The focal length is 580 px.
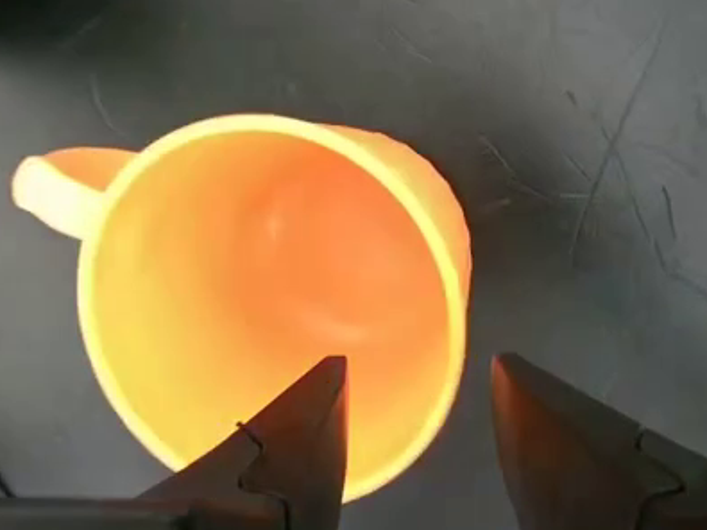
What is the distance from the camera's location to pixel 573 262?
19.0cm

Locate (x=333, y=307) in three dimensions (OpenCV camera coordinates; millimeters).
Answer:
(-6, 14, 193)

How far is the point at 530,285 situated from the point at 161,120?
143mm

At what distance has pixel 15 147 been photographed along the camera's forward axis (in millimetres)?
228

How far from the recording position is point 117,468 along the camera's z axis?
0.257 meters

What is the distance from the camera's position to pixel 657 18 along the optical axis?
0.167m

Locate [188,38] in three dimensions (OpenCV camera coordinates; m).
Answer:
(-0.057, -0.078, 0.202)

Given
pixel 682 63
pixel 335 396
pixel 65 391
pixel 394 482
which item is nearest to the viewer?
pixel 335 396

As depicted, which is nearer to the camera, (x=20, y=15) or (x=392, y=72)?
(x=392, y=72)

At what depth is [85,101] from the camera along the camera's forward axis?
21.7 cm

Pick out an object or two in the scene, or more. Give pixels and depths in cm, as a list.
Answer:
- orange plastic handled cup [274,294]: 18.5 cm

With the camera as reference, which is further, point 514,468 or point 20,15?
point 20,15

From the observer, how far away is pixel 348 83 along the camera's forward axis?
0.193 metres

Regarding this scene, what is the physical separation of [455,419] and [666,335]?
0.257 ft

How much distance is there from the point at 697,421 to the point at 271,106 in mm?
181

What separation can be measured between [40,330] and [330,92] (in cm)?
16.1

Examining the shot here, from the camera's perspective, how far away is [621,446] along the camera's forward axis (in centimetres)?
6.7

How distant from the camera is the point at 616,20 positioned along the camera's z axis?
0.170 m
